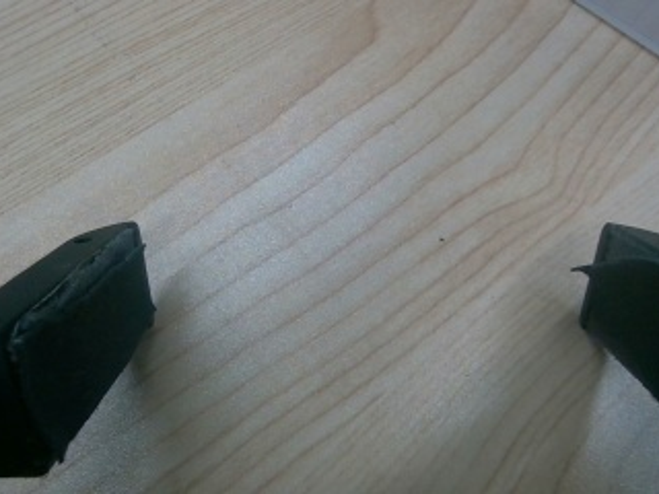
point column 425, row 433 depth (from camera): 8.6 centimetres
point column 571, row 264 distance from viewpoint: 10.0 centimetres
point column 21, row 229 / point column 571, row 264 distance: 12.6 centimetres
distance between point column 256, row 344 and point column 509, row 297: 5.5 centimetres
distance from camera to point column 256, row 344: 9.3 centimetres
